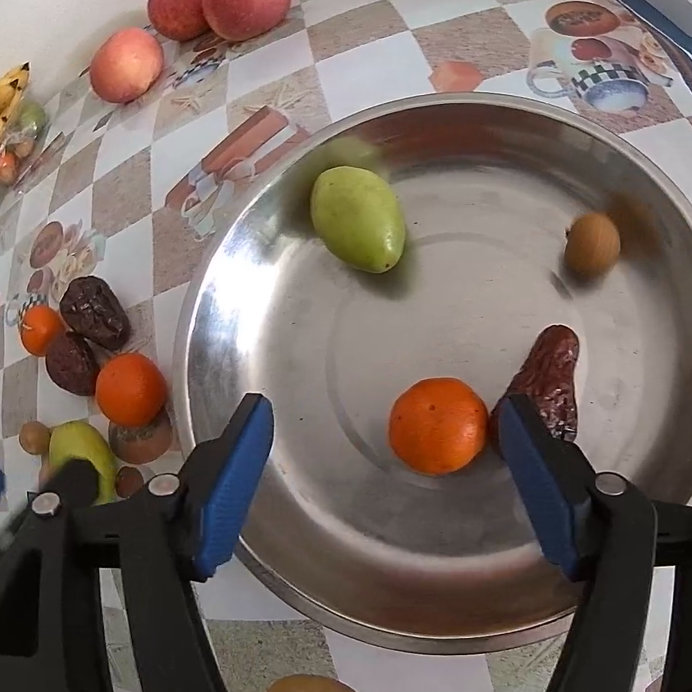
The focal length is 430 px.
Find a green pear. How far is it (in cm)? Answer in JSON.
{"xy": [359, 218], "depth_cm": 17.4}
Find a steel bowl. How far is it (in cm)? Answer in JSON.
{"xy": [663, 204], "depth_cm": 14.8}
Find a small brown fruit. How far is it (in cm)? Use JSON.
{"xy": [591, 244], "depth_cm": 15.9}
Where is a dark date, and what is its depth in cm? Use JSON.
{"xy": [552, 381], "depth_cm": 14.0}
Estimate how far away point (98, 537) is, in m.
0.058
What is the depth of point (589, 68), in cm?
20.7
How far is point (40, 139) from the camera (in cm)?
36.5
